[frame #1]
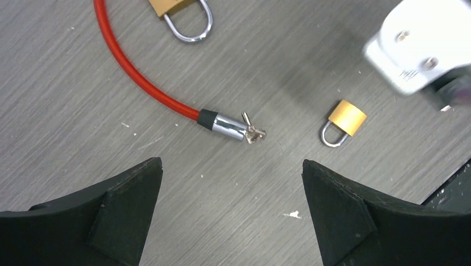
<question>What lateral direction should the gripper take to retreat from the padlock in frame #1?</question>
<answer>Left.</answer>
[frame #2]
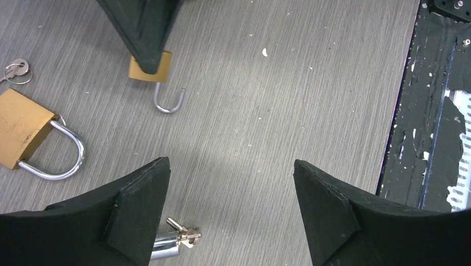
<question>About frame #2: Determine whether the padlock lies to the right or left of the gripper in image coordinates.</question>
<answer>Left.</answer>
